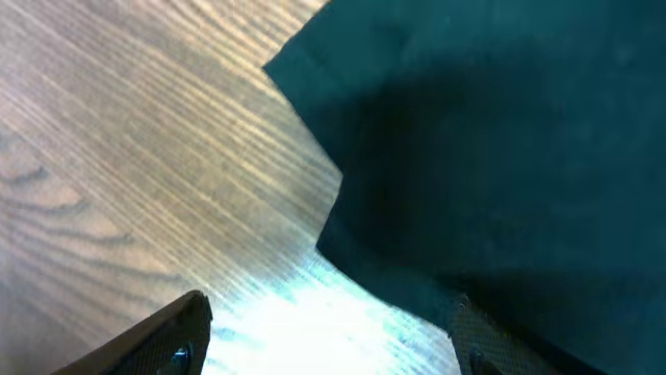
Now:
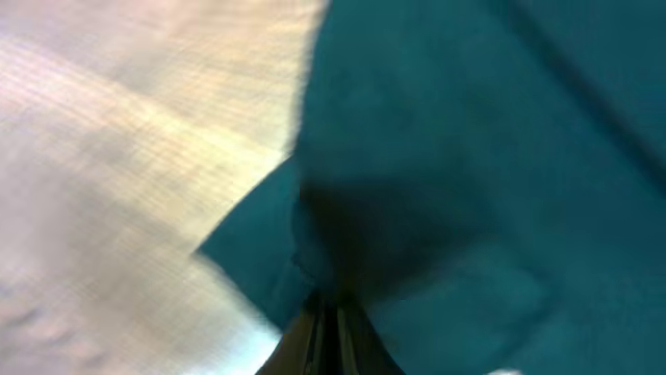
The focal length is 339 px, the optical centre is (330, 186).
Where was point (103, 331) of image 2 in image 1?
[127, 201]
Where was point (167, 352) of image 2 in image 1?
[210, 240]
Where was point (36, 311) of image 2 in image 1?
[47, 164]
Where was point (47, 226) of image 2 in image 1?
[46, 45]
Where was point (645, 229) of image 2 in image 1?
out of view
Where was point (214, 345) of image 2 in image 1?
[278, 240]
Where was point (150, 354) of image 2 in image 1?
[187, 240]
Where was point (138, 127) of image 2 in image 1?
out of view
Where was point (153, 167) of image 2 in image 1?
out of view
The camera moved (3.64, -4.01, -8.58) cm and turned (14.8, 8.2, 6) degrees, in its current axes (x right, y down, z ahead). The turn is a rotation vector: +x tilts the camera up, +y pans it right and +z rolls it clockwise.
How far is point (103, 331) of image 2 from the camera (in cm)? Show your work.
Same point in image 1: (127, 201)
Lens distortion: small
With the camera's turn undone = (127, 201) rotated by (-14.8, -8.2, -6) degrees = (47, 327)
Disparity in x = 47 - 103 = -56 px
Pixels from centre = 47 - 330 = -283 px
Depth = (focal length · move right - pixels from centre · move ahead) / disparity = (339 · 3.64 - (-283) · (-8.58)) / (-56) = (1233.96 - 2428.14) / (-56) = -1194.18 / (-56) = 21.3 cm
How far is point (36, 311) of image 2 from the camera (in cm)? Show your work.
Same point in image 1: (47, 164)
Lens distortion: small
With the camera's turn undone = (47, 164) rotated by (-14.8, -8.2, -6) degrees = (-54, 294)
Disparity in x = -54 - 36 = -90 px
Pixels from centre = -54 - 330 = -384 px
Depth = (focal length · move right - pixels from centre · move ahead) / disparity = (339 · 3.64 - (-384) · (-8.58)) / (-90) = (1233.96 - 3294.72) / (-90) = -2060.76 / (-90) = 22.9 cm
